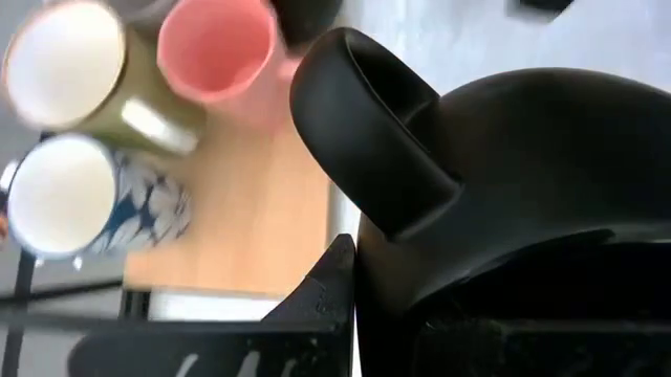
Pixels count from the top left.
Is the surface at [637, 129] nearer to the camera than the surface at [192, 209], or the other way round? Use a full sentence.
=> Of the surface at [192, 209] and the surface at [637, 129], the lower depth value goes to the surface at [637, 129].
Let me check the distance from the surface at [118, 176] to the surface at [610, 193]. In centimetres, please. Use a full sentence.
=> The Euclidean distance from the surface at [118, 176] to the surface at [610, 193] measures 25.6 cm.
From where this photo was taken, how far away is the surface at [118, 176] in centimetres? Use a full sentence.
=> The distance between the lens and the surface at [118, 176] is 22.5 cm.
